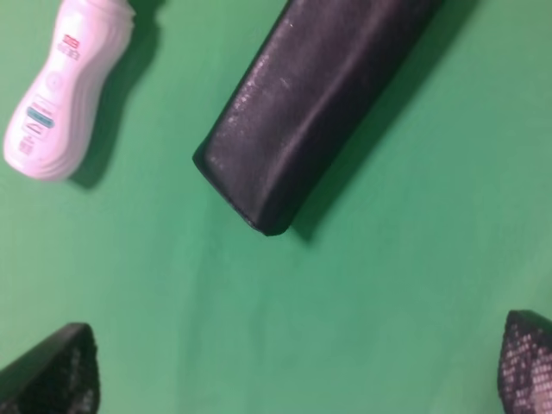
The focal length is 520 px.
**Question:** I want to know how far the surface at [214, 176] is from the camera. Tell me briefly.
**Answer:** The surface at [214, 176] sits 0.293 metres from the camera.

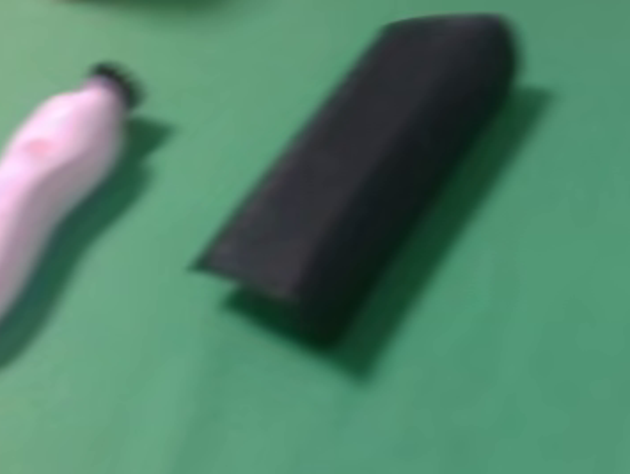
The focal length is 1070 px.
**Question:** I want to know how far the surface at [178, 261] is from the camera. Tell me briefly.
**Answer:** The surface at [178, 261] sits 0.475 metres from the camera.

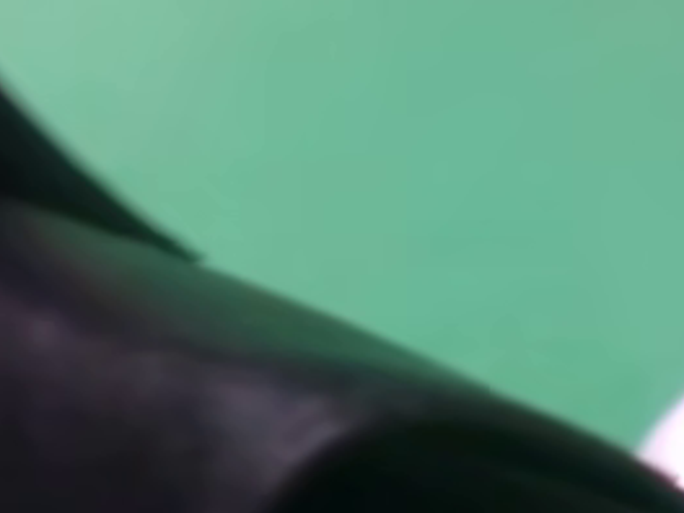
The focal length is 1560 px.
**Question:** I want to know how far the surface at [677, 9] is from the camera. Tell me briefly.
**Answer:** The surface at [677, 9] sits 0.438 metres from the camera.

